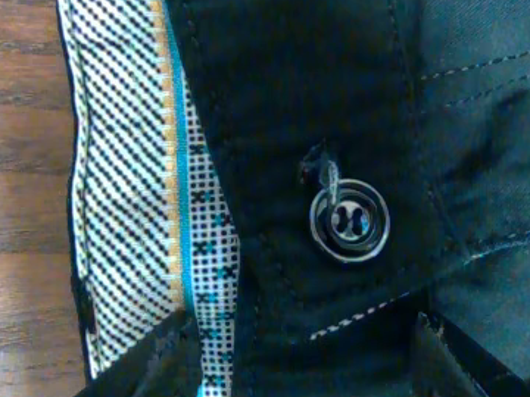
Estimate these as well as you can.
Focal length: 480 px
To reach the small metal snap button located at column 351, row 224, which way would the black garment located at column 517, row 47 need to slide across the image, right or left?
left

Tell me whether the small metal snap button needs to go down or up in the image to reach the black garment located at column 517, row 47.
up

